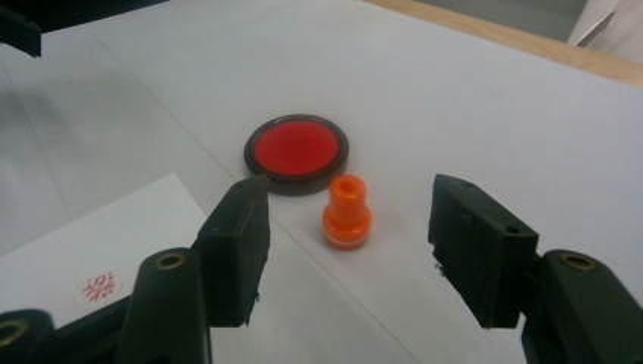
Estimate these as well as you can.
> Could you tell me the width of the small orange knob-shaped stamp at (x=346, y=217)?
Around 1.0 in
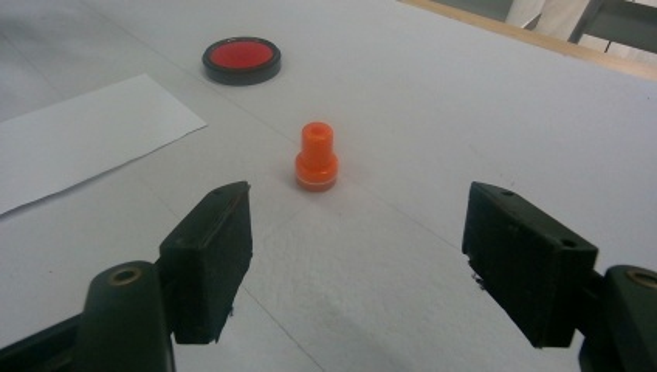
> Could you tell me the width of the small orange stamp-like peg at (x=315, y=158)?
Around 0.9 in
